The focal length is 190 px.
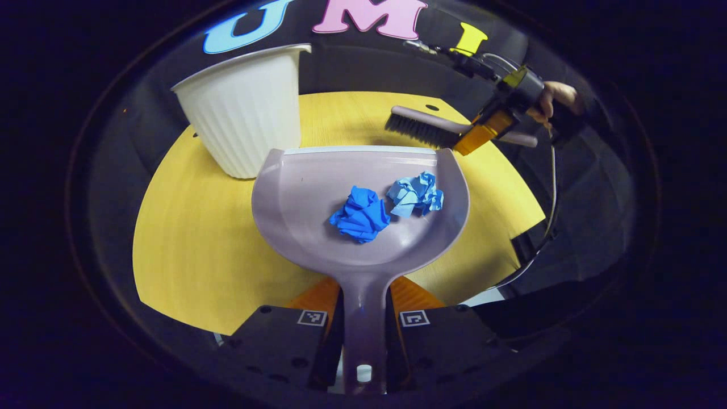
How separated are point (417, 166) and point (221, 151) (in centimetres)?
27.4

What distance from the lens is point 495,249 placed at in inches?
9.92

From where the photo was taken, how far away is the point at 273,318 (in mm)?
63

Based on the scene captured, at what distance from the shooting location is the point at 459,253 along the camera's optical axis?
24.5cm

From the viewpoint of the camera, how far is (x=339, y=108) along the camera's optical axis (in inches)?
17.75

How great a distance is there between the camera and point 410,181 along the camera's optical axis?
6.65 inches

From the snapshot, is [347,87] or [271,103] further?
[347,87]

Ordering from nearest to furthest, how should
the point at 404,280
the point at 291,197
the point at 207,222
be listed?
the point at 404,280, the point at 291,197, the point at 207,222

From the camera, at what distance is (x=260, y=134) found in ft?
0.707

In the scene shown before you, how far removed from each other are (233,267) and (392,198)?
0.247 metres

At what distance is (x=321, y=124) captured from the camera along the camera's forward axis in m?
0.399

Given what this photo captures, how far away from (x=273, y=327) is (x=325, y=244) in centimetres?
10.0

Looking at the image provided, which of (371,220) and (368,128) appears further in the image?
(368,128)

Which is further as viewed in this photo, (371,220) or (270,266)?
(270,266)

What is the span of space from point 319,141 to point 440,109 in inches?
18.54

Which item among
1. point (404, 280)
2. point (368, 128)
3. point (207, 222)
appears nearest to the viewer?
point (404, 280)

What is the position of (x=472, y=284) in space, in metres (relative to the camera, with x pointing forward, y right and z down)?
(0.217, 0.167, 0.131)

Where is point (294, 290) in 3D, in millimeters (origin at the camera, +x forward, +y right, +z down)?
(200, -88, 120)

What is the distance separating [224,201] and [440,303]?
0.354m

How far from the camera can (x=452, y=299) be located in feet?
0.675

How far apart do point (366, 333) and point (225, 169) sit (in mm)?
330

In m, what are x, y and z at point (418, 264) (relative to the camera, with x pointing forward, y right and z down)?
(0.119, 0.040, 0.046)

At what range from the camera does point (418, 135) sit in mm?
250
